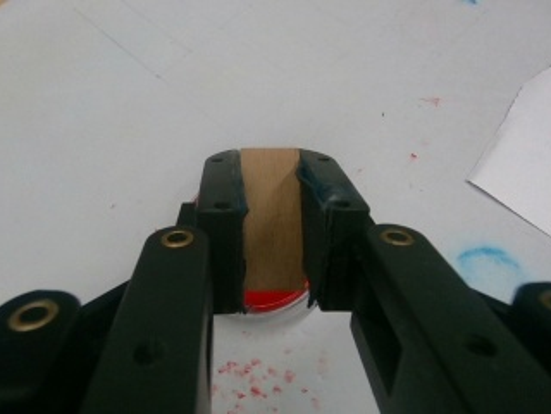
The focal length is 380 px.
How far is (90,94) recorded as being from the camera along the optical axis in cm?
24.7

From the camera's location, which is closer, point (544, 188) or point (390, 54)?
point (544, 188)

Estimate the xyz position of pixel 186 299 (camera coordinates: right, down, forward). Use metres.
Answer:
(-0.015, 0.015, 0.061)

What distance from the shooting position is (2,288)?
19.4 centimetres

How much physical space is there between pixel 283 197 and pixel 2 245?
19.0 centimetres

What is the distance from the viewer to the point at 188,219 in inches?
3.63

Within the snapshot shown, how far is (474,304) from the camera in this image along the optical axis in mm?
63

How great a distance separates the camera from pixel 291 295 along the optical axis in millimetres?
180

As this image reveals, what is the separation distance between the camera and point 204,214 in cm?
8.1

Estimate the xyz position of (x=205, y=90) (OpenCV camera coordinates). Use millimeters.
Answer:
(-47, -78, 248)

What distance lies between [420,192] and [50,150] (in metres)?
0.228

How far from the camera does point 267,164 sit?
0.105 metres

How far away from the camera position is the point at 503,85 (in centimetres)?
24.7

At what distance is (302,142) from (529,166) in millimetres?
131

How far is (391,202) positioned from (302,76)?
10.3 cm

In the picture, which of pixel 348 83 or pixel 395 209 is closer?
pixel 395 209

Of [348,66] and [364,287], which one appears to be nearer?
[364,287]

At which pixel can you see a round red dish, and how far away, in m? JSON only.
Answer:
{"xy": [276, 301], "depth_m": 0.179}
